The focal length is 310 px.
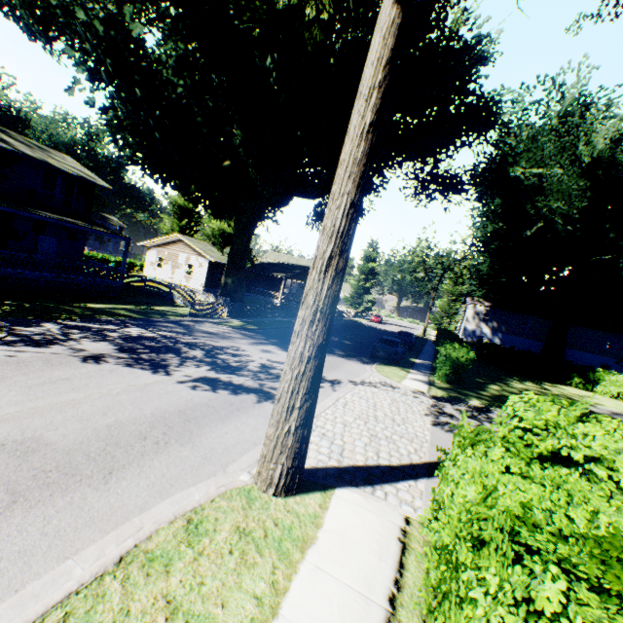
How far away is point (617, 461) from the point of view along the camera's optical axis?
394 centimetres

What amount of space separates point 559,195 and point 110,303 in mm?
33566

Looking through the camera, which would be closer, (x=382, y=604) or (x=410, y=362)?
(x=382, y=604)

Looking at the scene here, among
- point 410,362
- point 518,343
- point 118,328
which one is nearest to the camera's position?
point 118,328

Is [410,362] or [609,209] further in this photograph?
[609,209]

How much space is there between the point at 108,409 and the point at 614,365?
184 ft

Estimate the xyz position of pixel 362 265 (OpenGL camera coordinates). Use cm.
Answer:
(1051, 951, -6406)

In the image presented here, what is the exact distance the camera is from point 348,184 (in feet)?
17.8

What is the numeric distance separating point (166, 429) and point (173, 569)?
3.60 metres

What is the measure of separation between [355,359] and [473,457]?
1569 centimetres

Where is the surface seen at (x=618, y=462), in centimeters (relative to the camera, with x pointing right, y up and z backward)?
(388, -191, -394)

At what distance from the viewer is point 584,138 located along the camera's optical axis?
2491cm

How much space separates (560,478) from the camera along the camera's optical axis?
373 centimetres

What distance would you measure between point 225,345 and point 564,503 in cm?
1452

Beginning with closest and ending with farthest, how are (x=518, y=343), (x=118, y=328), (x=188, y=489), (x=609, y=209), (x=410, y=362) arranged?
(x=188, y=489)
(x=118, y=328)
(x=410, y=362)
(x=609, y=209)
(x=518, y=343)

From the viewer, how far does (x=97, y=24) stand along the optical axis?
12875 millimetres

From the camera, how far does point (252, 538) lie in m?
4.54

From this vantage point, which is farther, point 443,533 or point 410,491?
point 410,491

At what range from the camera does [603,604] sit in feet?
7.86

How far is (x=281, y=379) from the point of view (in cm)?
563

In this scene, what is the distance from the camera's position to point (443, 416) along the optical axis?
41.1ft

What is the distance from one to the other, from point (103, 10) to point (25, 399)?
58.4 feet

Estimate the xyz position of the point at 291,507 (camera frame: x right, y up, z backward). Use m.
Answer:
(-0.34, -3.37, -5.35)
